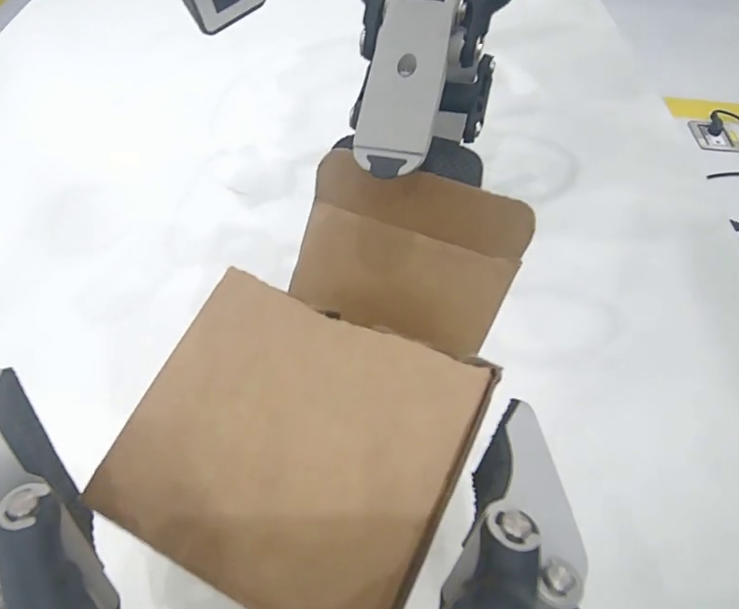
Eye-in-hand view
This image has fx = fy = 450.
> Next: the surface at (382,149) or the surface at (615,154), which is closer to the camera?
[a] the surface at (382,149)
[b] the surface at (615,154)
a
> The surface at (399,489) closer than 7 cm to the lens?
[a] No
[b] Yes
a
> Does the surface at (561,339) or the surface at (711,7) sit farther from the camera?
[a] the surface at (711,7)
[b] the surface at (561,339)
a
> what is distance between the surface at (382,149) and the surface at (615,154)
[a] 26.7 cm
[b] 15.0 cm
a
